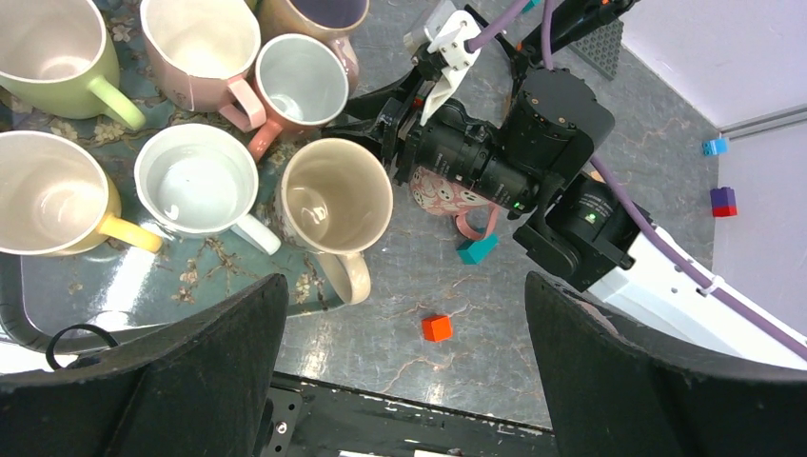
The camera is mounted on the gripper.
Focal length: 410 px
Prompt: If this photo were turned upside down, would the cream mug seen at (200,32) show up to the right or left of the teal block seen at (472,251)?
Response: Right

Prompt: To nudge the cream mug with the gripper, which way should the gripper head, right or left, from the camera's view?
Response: Left

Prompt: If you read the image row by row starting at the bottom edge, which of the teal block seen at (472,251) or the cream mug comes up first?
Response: The teal block

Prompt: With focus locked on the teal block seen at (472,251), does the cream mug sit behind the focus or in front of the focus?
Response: In front of the focus

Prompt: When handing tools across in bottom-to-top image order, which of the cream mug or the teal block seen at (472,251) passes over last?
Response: The cream mug

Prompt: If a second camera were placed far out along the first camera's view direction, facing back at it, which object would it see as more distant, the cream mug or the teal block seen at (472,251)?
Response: The cream mug

